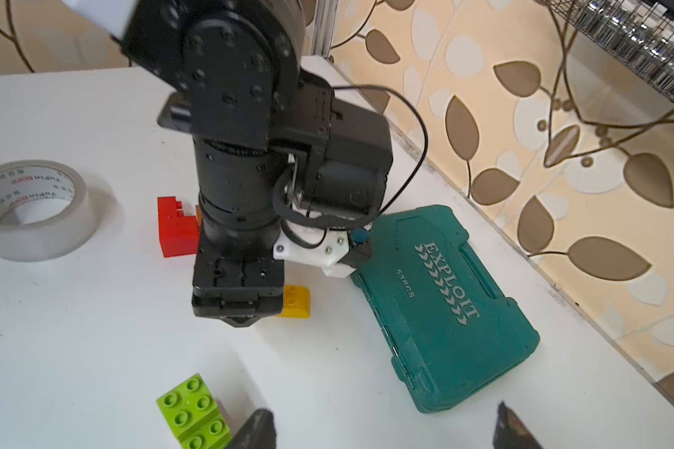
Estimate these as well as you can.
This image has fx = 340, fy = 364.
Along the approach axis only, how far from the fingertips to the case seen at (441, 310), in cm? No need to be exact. 28 cm
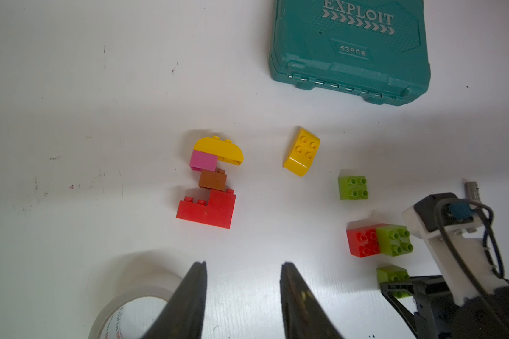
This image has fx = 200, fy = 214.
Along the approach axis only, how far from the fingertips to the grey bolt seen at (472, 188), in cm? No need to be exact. 21 cm
